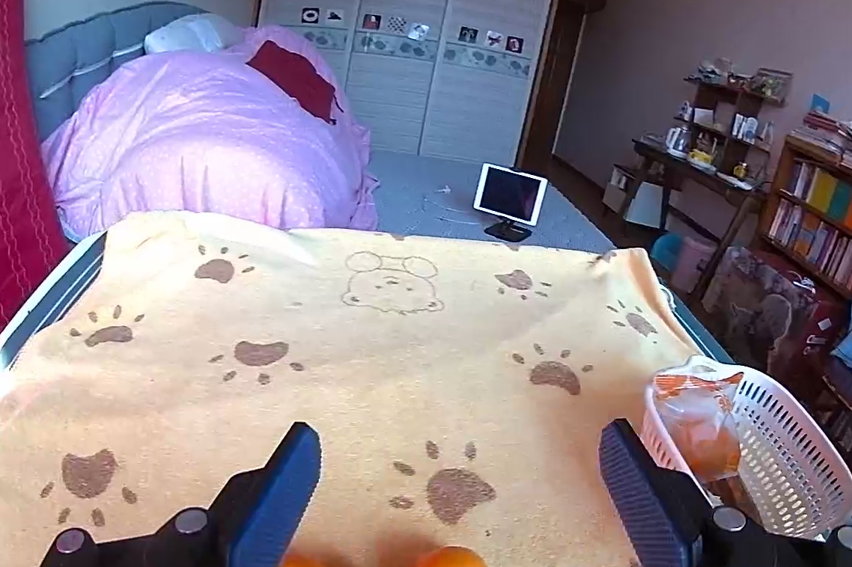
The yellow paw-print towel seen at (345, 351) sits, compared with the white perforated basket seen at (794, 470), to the left in the photo.
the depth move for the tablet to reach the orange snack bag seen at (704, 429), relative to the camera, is closer
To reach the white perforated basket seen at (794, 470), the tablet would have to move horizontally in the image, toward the right.
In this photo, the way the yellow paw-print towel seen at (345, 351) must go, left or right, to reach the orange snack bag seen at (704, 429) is right.
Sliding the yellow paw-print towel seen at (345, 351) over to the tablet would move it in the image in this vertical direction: up.
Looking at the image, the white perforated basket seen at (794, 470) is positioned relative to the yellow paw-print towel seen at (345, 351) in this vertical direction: down.
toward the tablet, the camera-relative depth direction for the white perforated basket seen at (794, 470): farther
